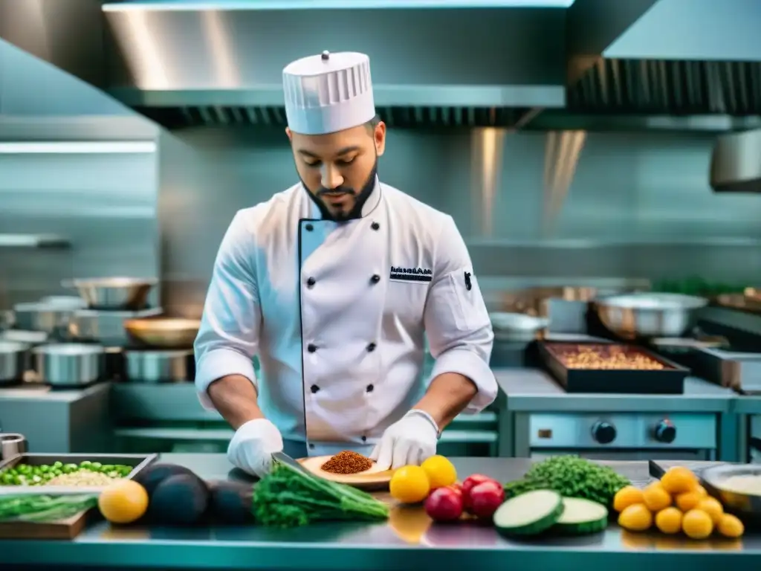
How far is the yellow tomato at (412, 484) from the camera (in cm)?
161.3
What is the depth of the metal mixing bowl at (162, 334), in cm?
369.5
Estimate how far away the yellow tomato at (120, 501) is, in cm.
151.5
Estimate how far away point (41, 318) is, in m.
4.180
